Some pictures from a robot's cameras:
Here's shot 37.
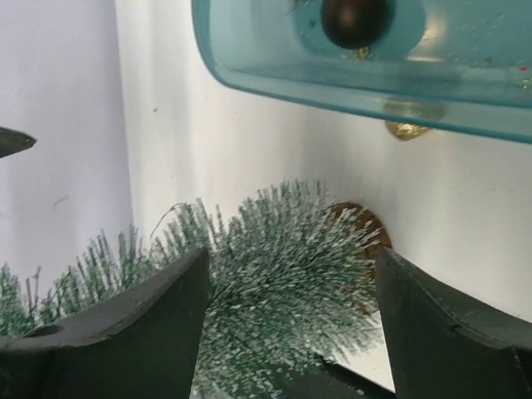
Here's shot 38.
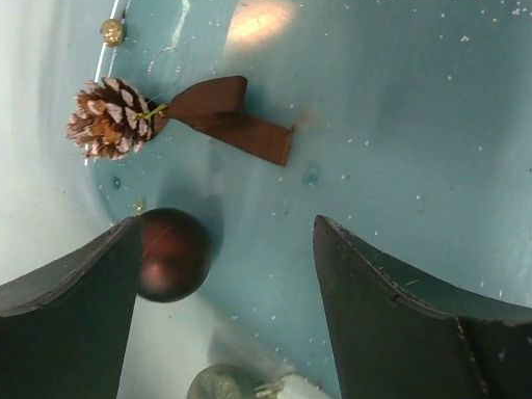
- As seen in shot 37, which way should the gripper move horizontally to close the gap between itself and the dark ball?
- Right
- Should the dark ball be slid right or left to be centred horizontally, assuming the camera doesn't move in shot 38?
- Right
